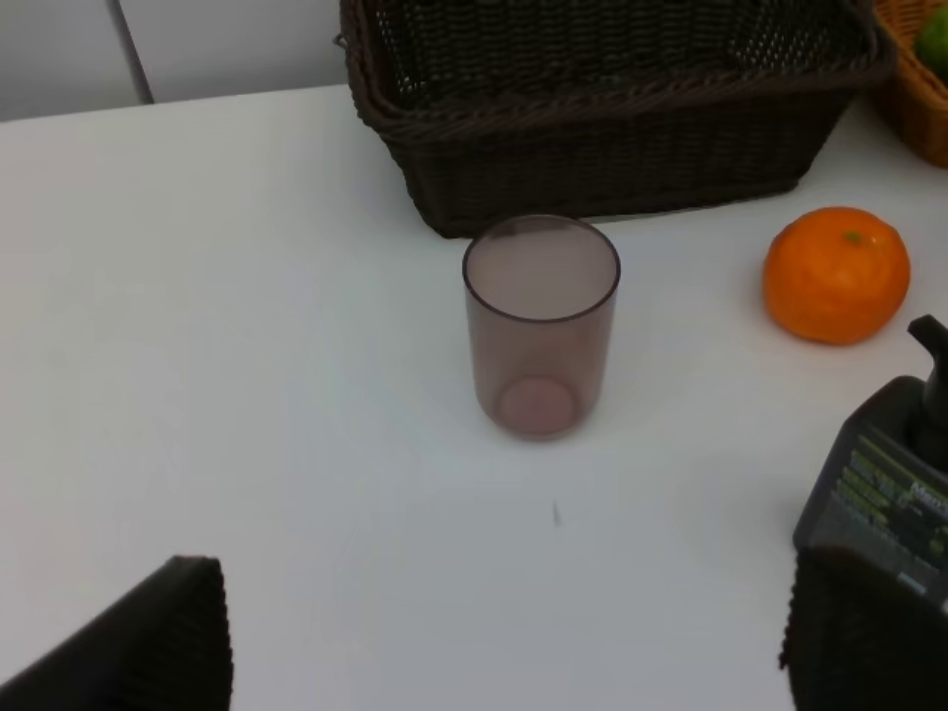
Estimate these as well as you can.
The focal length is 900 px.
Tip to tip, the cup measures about 109 mm.
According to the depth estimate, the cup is 428 mm from the camera.
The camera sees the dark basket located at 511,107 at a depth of 467 mm.
